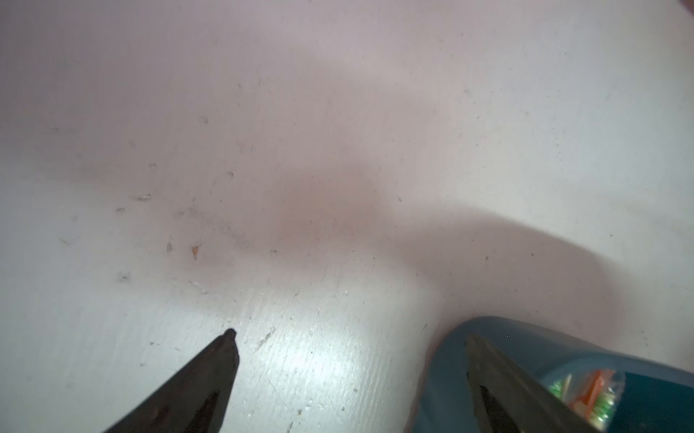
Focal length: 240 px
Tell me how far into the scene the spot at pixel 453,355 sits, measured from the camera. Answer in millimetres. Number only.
143
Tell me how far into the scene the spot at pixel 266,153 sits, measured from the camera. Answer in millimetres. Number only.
129
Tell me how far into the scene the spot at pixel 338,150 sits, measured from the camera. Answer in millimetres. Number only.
136
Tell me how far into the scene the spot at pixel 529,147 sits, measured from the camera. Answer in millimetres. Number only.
158
